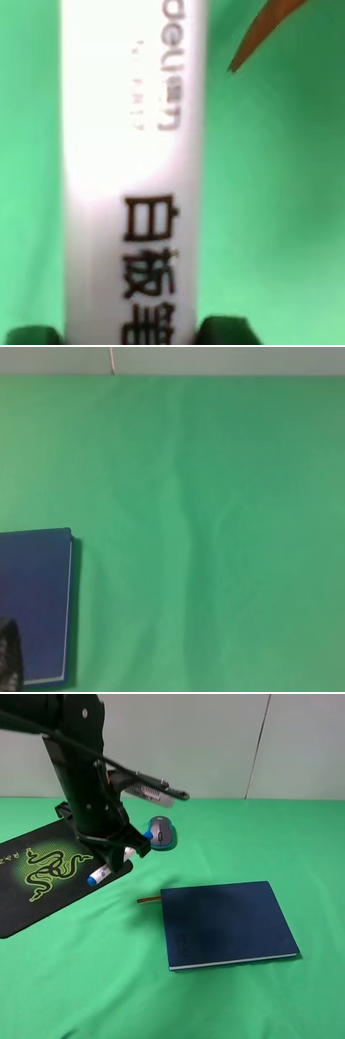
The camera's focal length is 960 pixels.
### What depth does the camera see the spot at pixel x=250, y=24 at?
19.6 centimetres.

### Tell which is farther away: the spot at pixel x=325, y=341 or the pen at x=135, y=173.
The spot at pixel x=325, y=341.

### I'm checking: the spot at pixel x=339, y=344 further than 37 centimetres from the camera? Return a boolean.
False

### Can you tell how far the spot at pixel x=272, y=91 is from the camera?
20.2 centimetres.

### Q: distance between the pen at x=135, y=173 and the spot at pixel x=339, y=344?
14.6 centimetres.

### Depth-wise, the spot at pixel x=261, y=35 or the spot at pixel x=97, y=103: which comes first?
The spot at pixel x=97, y=103.

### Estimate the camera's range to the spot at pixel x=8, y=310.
21.4 centimetres.

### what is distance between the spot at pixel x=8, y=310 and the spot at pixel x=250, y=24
8.2 centimetres.

